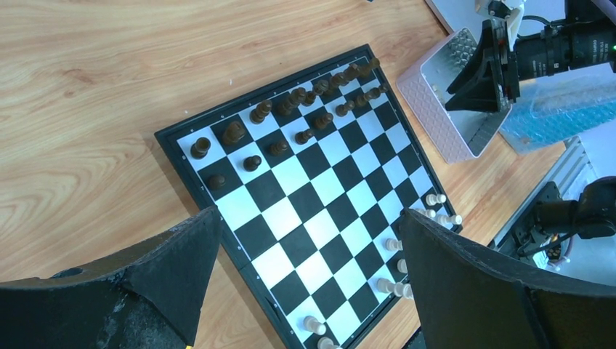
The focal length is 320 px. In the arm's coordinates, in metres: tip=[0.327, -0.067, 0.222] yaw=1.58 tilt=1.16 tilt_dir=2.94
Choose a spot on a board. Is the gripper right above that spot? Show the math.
Board: pixel (311, 209)
Where the gripper would land: (224, 231)
Gap right in the picture ≈ 0.093 m
Gap up in the picture ≈ 0.029 m
Picture right, in the arm's axes = (cos(yaw), sin(yaw)) = (cos(1.58), sin(1.58)) = (-0.009, 1.000)
Picture up, in the arm's axes = (-sin(yaw), cos(yaw)) = (-1.000, -0.009)
Move = gap right × picture right + gap up × picture up = 0.093 × (-0.009, 1.000) + 0.029 × (-1.000, -0.009) = (-0.030, 0.093) m
New position = tip + move = (0.327, -0.067) + (-0.030, 0.093) = (0.297, 0.026) m
Length of the move = √((-0.030)² + 0.093²) = 0.098 m
Lined up (within 0.02 m)? 0.098 ≥ 0.02, so no
